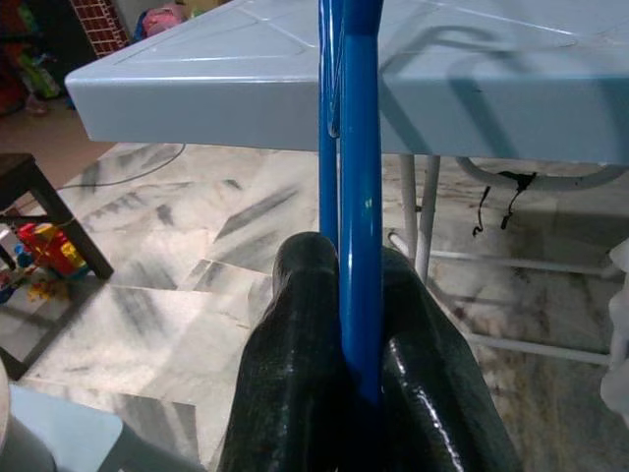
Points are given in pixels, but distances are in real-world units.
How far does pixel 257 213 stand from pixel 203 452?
74.6cm

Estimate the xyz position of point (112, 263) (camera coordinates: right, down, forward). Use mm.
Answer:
(-672, 93, 1293)

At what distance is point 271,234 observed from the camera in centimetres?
126.4

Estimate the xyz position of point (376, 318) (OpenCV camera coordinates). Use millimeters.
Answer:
(9, 13, 60)

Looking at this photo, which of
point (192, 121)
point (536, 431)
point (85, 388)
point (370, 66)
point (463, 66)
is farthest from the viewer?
point (85, 388)

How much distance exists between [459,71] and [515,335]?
0.833m

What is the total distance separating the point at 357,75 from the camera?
6.9 centimetres

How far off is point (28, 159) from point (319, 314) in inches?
48.81

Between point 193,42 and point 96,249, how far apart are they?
1.089 m

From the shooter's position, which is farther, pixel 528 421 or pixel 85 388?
pixel 85 388

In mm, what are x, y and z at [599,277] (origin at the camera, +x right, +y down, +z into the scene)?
(667, 103, 952)

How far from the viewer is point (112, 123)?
0.274 m

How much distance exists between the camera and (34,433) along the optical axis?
569 mm

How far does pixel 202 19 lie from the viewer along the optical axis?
415mm

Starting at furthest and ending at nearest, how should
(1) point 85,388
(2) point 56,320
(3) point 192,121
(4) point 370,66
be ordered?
(2) point 56,320, (1) point 85,388, (3) point 192,121, (4) point 370,66

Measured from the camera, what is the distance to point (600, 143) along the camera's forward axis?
18.2 cm

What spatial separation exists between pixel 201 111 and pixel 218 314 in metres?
0.892

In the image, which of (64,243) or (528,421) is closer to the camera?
(528,421)

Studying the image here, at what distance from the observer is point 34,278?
50.22 inches

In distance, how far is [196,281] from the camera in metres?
1.168

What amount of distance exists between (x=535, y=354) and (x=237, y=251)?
0.834m

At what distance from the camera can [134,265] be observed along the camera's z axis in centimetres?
127.2

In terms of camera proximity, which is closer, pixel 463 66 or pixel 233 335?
pixel 463 66
